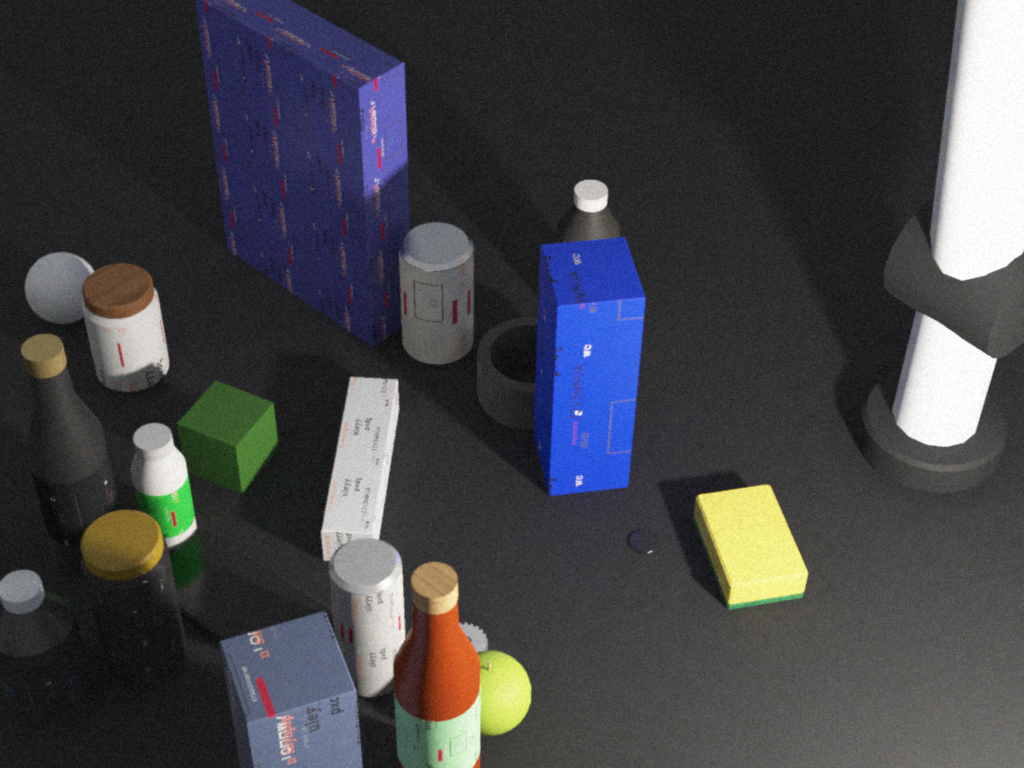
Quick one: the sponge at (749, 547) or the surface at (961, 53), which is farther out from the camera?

the sponge at (749, 547)

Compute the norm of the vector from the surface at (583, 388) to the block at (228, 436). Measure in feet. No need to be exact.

roughly 1 ft

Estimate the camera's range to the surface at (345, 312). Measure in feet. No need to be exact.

roughly 5 ft

